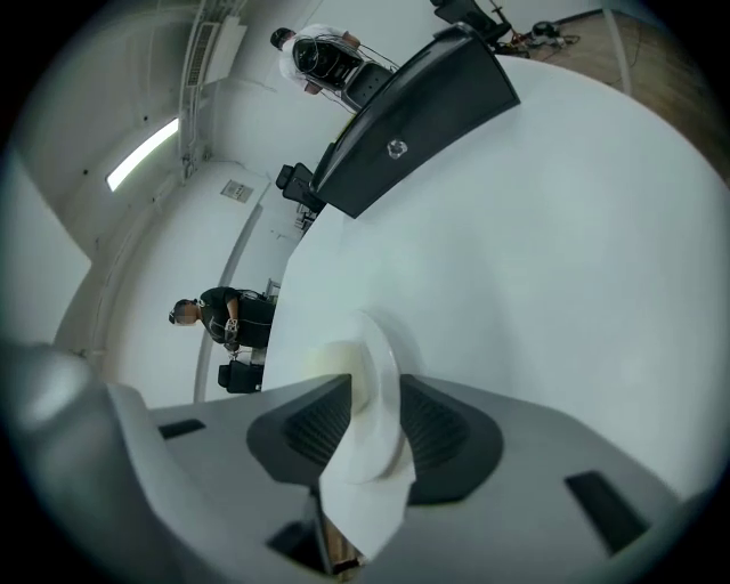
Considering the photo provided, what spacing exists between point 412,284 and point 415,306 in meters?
0.017

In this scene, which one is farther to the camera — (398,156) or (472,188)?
(398,156)

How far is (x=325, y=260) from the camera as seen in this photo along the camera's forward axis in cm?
28.1

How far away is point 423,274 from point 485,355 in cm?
6.3

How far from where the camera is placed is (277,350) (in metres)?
0.413

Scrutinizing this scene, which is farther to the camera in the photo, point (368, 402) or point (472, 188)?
point (368, 402)

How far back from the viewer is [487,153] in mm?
88

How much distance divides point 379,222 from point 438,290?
11.1 cm

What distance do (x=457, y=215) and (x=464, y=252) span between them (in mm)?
30

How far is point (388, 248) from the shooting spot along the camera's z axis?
0.152 m

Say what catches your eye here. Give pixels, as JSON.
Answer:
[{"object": "food", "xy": [332, 366]}]

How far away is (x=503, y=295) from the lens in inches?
2.71

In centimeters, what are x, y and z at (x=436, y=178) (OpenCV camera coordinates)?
(5.6, -9.7, 12.5)

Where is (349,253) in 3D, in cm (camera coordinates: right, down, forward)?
(-2.5, -4.9, 21.3)

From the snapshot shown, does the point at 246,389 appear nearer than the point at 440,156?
No

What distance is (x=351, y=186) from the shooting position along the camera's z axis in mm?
173

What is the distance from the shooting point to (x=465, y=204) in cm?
9.7

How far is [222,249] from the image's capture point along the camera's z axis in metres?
2.182
